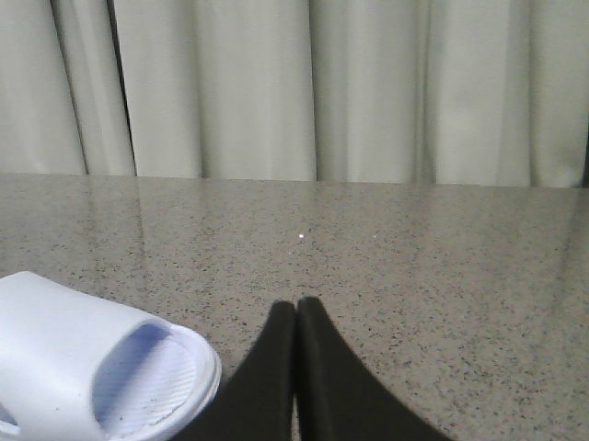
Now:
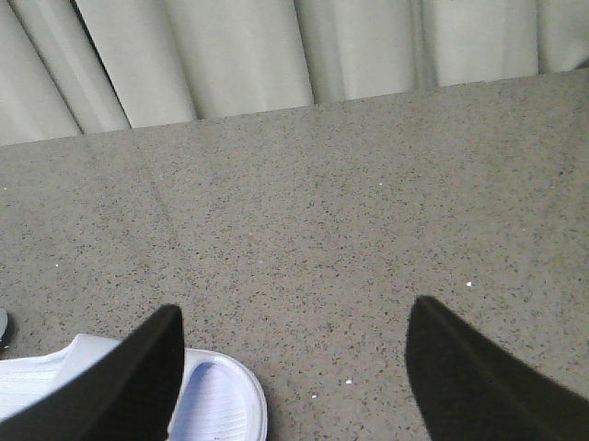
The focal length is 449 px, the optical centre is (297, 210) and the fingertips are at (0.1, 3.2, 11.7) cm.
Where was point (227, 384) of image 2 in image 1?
[180, 353]
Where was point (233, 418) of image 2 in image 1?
[178, 382]
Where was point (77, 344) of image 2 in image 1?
[19, 275]
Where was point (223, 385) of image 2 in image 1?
[176, 354]
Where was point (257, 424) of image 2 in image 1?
[200, 391]
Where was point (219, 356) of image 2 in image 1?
[178, 326]
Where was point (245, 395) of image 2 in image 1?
[197, 366]
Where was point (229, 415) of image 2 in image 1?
[175, 380]
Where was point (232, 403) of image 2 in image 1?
[181, 371]
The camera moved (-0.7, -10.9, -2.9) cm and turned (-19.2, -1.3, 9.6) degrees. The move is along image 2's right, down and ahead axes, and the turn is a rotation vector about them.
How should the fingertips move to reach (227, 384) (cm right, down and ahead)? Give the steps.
In image 1: (180, 353)
Lens distortion: small
With the camera's turn undone = (180, 353) rotated by (19.2, 1.3, -9.6) degrees = (208, 214)
Parallax in y = 214 - 384 = -170 px
Pixels from centre = 214 - 210 = 4 px
Depth = (focal length × move down - pixels from centre × move ahead) / parallax = (449 × (-10.9) - 4 × (-2.9)) / (-170) = (-4894.1 - (-11.6)) / (-170) = -4882.5 / (-170) = 28.7 cm
Right of the camera = (x - centre x) × depth / focal length = (227 - 297) × 28.7 / 449 = -4.5 cm
Down from the camera = (y - centre y) × depth / focal length = (384 - 210) × 28.7 / 449 = 11.1 cm
From the fingertips = (right, down, depth) - fingertips = (-4.5, 11.1, 28.7) - (0.1, 3.2, 11.7) = (-4.6, 7.9, 17.0) cm
Between the fingers? no
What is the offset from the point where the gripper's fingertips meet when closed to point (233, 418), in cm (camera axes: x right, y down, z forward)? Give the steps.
In image 1: (178, 382)
Lens distortion: small
With the camera's turn undone = (178, 382) rotated by (19.2, 1.3, -9.6) degrees = (213, 239)
Parallax in y = 239 - 418 = -179 px
Pixels from centre = 239 - 210 = 29 px
Depth = (focal length × move down - pixels from centre × move ahead) / parallax = (449 × (-10.9) - 29 × (-2.9)) / (-179) = (-4894.1 - (-84.1)) / (-179) = -4810 / (-179) = 26.9 cm
Right of the camera ≈ -3.8 cm
Down from the camera ≈ 12.3 cm
From the fingertips = (right, down, depth) - fingertips = (-3.8, 12.3, 26.9) - (0.1, 3.2, 11.7) = (-3.9, 9.1, 15.2) cm
Between the fingers? no
